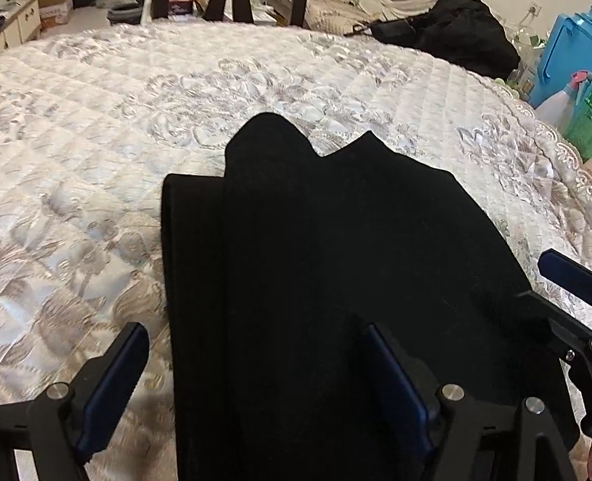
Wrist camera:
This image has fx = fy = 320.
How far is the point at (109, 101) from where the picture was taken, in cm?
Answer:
21.1cm
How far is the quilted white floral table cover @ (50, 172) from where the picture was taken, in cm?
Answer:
15.9cm
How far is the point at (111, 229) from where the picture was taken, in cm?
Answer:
15.1cm
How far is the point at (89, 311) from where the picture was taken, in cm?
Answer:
12.4cm
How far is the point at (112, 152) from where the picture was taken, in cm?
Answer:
18.2cm
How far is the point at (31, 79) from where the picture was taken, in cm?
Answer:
20.8cm
